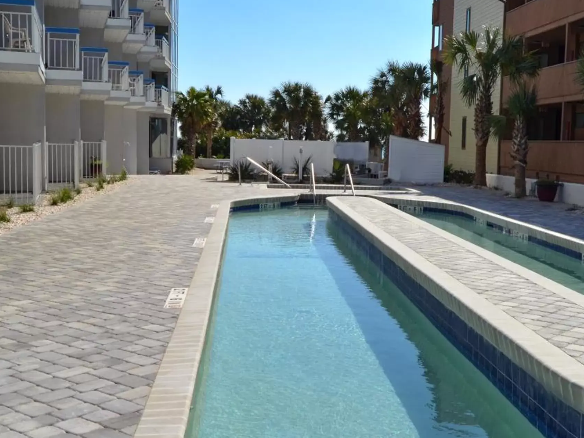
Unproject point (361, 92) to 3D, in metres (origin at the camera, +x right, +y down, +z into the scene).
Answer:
(5.45, -9.96, 57.62)

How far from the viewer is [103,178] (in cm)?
2705

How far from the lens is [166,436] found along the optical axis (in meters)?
4.48

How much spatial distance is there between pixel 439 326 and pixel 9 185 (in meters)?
17.3

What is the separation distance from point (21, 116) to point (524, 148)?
52.9 feet

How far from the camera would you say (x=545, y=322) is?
6.67 meters

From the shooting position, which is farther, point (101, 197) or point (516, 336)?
point (101, 197)

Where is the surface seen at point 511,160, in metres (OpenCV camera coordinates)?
(8.52, -2.27, 28.31)

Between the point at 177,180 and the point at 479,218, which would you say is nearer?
the point at 479,218

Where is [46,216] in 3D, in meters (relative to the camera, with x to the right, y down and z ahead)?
(-5.56, -0.05, 16.87)

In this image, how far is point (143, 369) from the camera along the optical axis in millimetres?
5834

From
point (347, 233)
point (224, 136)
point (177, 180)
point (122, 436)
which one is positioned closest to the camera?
point (122, 436)

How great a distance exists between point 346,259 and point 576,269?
160 inches

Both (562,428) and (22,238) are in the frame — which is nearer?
(562,428)

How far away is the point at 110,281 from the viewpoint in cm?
936

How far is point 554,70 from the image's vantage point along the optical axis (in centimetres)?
2484

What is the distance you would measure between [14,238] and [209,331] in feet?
21.5

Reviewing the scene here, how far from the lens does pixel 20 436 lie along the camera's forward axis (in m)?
4.54

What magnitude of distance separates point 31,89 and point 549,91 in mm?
16948

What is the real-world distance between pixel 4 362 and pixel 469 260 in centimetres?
657

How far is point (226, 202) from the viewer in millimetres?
21062

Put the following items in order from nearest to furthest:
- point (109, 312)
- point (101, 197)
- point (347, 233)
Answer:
point (109, 312)
point (347, 233)
point (101, 197)

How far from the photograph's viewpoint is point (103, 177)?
27604 mm
